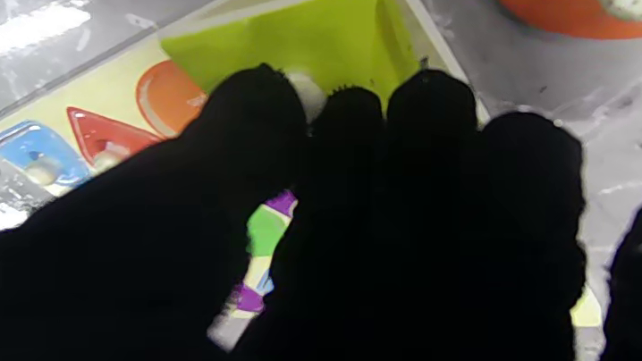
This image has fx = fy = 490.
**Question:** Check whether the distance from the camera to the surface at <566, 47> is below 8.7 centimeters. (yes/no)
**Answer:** no

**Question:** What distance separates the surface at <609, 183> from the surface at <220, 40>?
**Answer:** ~11.9 centimeters

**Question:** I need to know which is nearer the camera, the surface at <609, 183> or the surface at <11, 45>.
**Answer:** the surface at <609, 183>

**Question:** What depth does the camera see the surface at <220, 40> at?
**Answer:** ~13.7 centimeters

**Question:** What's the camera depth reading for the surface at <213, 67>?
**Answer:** ~14.6 centimeters

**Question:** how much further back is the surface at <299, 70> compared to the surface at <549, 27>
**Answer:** ~3.2 centimeters

